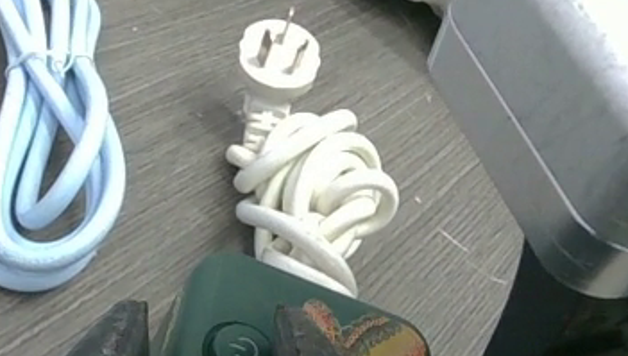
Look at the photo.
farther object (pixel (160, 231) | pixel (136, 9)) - pixel (136, 9)
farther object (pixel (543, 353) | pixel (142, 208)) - pixel (142, 208)
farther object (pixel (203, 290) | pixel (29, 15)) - pixel (29, 15)
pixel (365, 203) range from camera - 28 cm
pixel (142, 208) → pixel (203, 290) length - 14 cm
